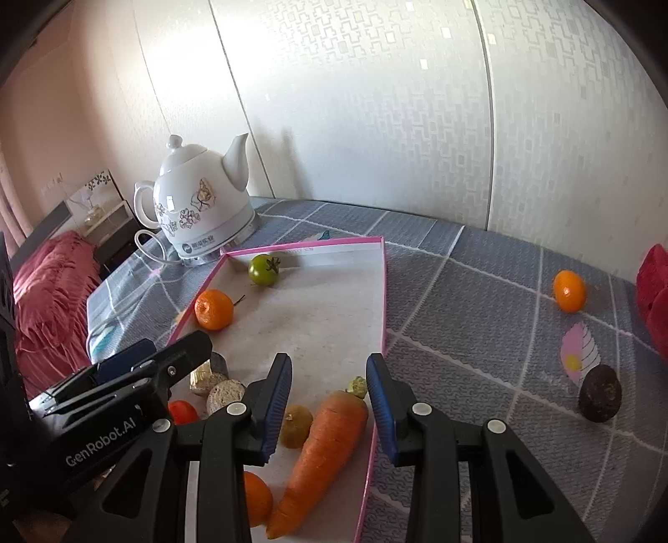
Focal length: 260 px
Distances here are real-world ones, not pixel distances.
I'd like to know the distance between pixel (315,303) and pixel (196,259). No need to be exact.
22 centimetres
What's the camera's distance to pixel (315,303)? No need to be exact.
24 centimetres
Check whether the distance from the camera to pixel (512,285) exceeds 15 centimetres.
yes
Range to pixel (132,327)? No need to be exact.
24 centimetres
